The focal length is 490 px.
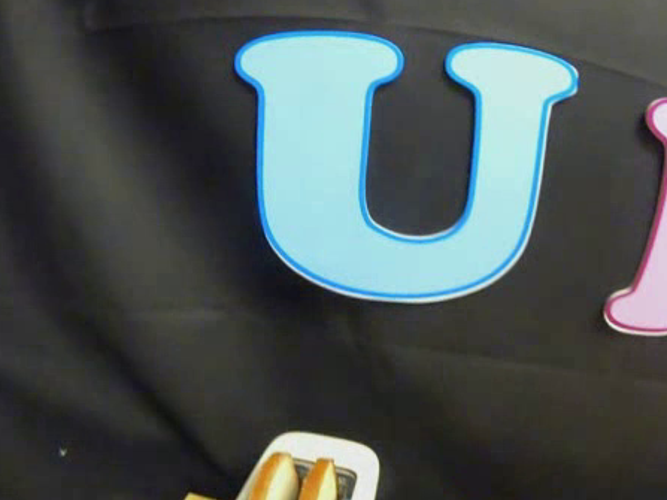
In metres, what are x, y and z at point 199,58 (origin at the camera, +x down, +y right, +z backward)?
(-0.232, -0.138, -0.452)

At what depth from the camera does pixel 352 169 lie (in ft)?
1.516

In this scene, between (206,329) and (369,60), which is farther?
(206,329)

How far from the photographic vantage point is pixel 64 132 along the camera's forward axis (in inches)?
18.65

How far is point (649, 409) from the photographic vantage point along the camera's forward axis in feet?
1.508

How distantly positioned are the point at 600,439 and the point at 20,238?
779 millimetres

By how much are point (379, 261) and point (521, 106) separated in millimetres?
228

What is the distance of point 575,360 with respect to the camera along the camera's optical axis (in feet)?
1.526

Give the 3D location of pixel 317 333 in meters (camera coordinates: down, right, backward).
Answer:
(0.100, -0.018, -0.498)

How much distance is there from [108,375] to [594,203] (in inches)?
24.01

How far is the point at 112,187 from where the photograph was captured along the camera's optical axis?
487mm

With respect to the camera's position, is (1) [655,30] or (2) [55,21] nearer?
(1) [655,30]

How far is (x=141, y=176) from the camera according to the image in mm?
484

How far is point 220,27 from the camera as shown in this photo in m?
0.441

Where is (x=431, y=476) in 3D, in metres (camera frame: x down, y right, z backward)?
(0.315, 0.125, -0.518)

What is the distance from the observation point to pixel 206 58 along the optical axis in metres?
0.451

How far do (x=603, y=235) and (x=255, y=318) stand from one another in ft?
1.250

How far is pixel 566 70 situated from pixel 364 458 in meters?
0.507

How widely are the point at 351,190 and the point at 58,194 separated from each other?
13.27 inches

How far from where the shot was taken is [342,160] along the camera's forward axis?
46.1 cm
